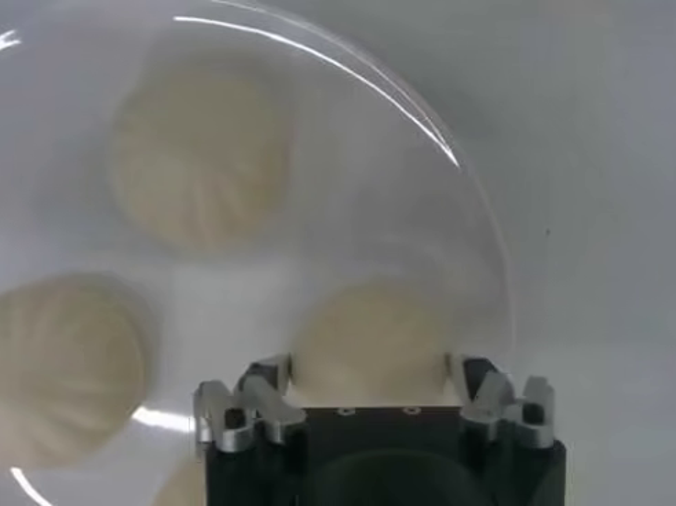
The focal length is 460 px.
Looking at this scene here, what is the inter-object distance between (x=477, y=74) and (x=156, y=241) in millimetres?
196

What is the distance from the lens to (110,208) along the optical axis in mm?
246

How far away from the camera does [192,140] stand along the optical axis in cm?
23.9

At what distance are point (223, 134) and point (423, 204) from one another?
0.377ft

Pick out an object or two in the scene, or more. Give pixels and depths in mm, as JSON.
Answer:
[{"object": "plate", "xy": [456, 151], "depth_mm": 241}]

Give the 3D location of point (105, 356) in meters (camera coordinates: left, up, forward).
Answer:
(0.124, -0.055, 0.242)

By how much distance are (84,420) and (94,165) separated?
13.6cm

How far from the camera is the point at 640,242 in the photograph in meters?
0.26

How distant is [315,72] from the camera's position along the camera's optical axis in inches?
9.61

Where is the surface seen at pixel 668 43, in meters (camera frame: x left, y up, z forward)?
(-0.192, 0.122, 0.259)

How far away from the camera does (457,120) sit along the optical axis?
24.5cm

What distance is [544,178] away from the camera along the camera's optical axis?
0.25 metres

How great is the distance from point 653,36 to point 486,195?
13.9cm

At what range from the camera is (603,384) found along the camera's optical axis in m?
0.26

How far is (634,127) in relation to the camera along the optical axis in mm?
258

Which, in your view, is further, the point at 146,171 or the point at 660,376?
the point at 660,376
